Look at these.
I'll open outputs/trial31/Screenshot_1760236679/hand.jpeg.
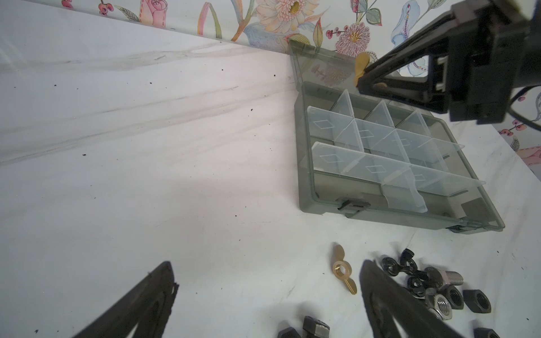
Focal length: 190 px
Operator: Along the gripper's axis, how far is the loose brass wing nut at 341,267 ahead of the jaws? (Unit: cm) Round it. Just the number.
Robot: 9
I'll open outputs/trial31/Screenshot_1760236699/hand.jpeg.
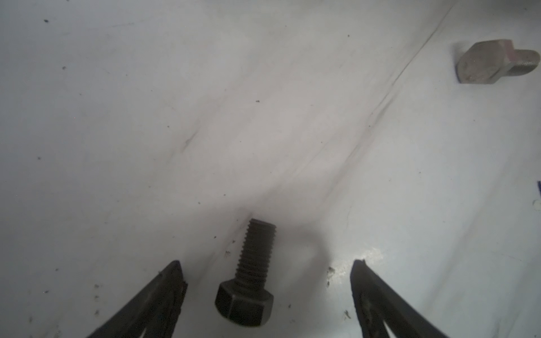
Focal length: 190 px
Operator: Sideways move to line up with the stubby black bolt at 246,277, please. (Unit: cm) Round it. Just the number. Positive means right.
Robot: -1
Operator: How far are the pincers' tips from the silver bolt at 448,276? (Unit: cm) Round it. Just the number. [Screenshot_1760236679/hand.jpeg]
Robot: 28
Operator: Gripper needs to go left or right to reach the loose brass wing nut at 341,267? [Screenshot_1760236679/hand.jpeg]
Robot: right
